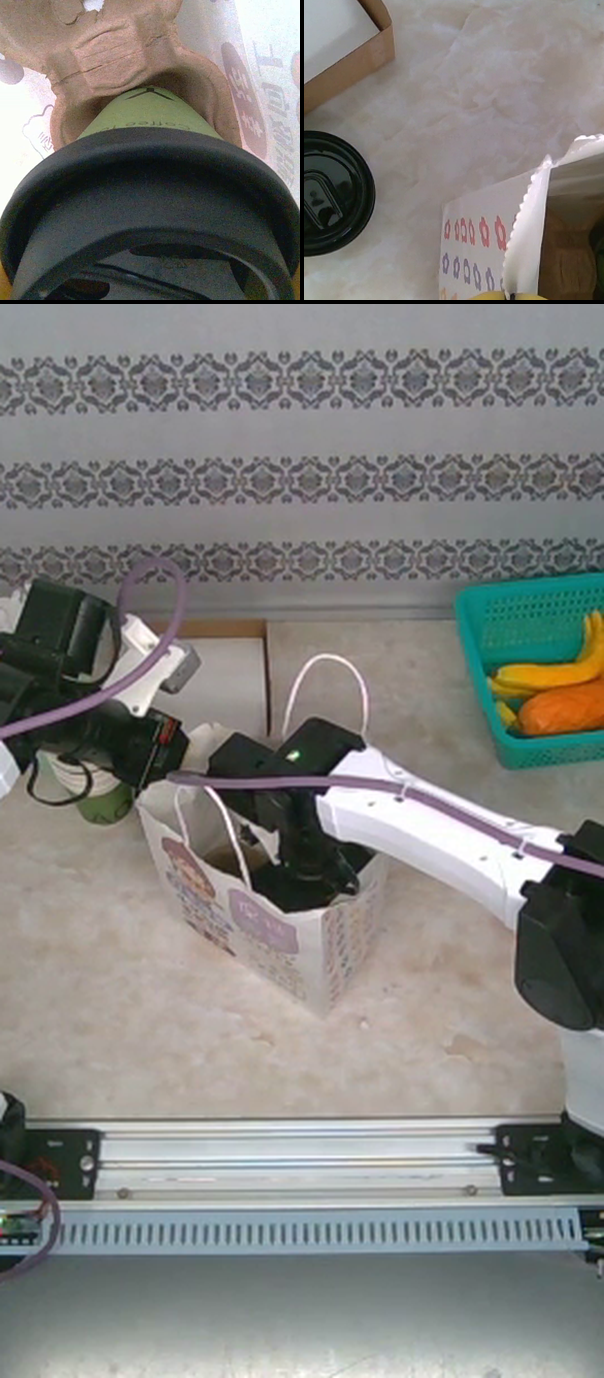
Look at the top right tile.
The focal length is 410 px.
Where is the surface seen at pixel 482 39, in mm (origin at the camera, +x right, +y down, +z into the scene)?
(28, -103, 384)

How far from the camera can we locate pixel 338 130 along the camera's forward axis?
35.2 centimetres

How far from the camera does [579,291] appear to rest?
30.6 centimetres

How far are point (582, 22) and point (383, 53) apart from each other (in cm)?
20.1

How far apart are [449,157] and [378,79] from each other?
9.1cm

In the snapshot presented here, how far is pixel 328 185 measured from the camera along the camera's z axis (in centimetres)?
32.1

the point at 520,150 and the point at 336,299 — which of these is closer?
the point at 336,299

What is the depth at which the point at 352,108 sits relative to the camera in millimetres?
357

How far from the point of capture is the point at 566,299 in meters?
0.304

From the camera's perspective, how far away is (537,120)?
0.373 m

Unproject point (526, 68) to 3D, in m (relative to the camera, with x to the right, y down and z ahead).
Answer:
(0.069, -0.077, 0.382)

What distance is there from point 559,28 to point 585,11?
0.120 ft

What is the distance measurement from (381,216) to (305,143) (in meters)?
0.082

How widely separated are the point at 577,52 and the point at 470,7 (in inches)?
4.41

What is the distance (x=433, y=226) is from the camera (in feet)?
1.127

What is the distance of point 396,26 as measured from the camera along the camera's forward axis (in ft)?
1.237

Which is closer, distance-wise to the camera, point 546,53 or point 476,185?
point 476,185

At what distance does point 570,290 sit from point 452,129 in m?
0.167

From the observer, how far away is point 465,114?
1.203 feet

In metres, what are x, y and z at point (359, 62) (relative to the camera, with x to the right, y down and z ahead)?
(-0.072, -0.067, 0.328)

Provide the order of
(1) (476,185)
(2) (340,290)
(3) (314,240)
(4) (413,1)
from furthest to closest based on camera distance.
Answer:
1. (4) (413,1)
2. (1) (476,185)
3. (2) (340,290)
4. (3) (314,240)

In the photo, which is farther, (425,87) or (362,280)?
(425,87)

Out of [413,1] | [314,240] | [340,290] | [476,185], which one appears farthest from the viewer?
[413,1]
